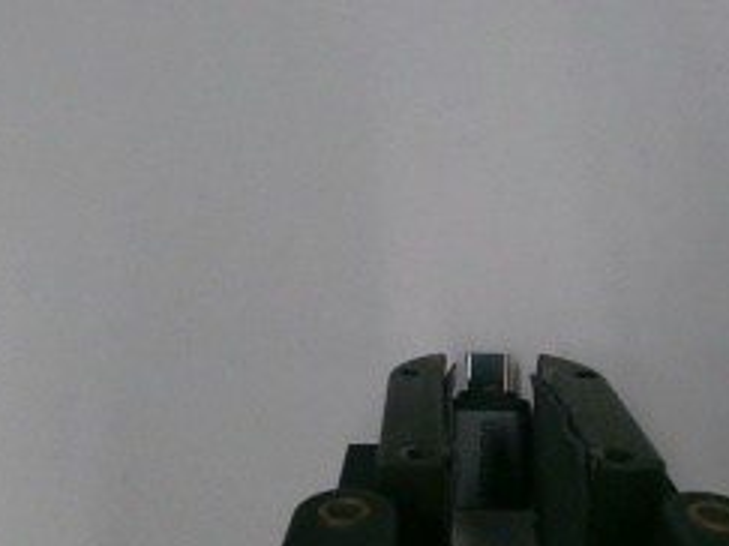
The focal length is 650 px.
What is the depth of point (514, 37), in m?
0.131
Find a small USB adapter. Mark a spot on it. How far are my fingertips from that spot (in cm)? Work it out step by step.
Where the fingertips would meet: at (476, 409), depth ≈ 11.2 cm
Small USB adapter: at (490, 409), depth ≈ 9.3 cm
Forward = object depth − fingertip depth = 9.3 − 11.2 = -1.9 cm
Right of the fingertips ≈ 0.1 cm
Down from the fingertips ≈ -0.1 cm
Total distance = √(forward² + right² + down²) = √((-1.9)² + 0.1² + (-0.1)²) = 1.9 cm
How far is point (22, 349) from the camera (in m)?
0.129
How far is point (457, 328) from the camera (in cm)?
11.9
